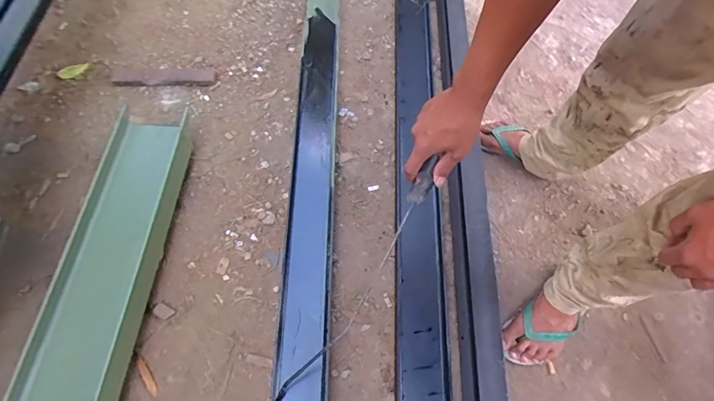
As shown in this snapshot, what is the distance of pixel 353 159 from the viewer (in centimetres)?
105.4

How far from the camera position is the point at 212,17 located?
1.279m

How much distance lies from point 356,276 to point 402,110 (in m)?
0.444

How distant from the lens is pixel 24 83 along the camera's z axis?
1.128 metres

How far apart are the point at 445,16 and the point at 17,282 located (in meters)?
1.234

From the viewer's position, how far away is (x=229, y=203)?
3.224 feet

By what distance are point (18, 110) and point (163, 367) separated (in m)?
0.816

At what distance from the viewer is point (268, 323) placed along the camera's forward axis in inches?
34.02

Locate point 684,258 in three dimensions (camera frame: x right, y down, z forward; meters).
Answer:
(0.378, 0.067, 0.480)

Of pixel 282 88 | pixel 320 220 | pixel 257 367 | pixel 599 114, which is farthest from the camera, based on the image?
pixel 282 88

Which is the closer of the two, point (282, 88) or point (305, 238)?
point (305, 238)

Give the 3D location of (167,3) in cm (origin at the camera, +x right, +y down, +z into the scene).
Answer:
(-59.1, -61.6, 129.9)

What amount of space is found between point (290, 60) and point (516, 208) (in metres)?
0.752

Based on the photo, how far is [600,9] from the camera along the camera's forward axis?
4.496 feet

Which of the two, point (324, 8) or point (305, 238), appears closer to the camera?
point (305, 238)

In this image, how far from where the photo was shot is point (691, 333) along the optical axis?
0.888m

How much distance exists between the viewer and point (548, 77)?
1.220m

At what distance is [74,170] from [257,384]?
0.695 metres

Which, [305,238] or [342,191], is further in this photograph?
[342,191]

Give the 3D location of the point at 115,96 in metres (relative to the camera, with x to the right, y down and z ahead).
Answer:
(-0.647, -0.278, 1.112)

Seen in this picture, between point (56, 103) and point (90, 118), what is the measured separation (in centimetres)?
12.3

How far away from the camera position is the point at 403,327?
2.664 feet

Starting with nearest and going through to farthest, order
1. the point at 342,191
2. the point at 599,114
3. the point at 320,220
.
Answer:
the point at 599,114 < the point at 320,220 < the point at 342,191
